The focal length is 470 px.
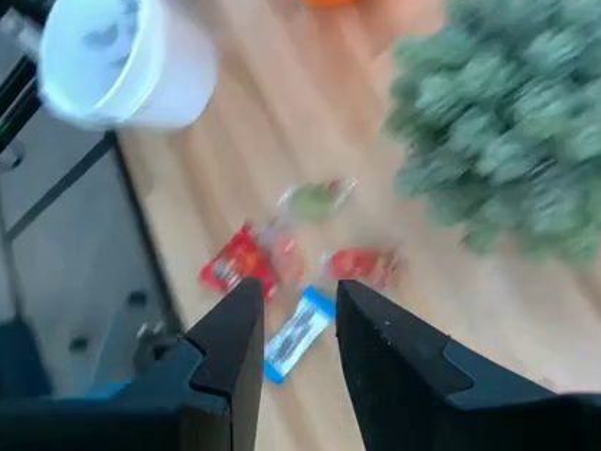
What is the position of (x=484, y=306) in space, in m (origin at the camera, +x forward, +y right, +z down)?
(0.331, 0.125, 0.055)

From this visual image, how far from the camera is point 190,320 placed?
1.520 ft

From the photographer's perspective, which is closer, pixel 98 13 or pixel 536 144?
pixel 536 144

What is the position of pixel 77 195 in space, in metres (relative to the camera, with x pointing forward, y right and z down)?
(1.962, -0.964, -0.131)

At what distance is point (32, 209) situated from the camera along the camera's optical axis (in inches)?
84.53

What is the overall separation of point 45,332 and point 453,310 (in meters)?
2.088

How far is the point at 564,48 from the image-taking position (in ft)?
0.664

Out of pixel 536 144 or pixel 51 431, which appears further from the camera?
pixel 536 144

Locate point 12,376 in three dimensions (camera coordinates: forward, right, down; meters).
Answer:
(1.133, -0.729, 0.383)

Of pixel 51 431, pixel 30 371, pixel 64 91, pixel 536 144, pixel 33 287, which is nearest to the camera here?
pixel 51 431

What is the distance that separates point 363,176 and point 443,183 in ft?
0.465

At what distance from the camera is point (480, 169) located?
21.0cm

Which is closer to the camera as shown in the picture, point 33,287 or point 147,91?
point 147,91

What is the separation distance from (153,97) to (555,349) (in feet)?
1.197

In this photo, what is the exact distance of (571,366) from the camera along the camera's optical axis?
303 millimetres

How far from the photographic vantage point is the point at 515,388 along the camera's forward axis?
0.063 metres

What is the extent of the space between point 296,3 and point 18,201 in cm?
227.7

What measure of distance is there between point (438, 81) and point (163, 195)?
351 mm

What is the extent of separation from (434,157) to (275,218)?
0.684 feet

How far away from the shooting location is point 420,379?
6.7cm

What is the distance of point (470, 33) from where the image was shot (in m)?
0.243

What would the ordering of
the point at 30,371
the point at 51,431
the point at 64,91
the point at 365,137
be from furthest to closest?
the point at 30,371, the point at 64,91, the point at 365,137, the point at 51,431

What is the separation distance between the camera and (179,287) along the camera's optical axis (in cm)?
47.5
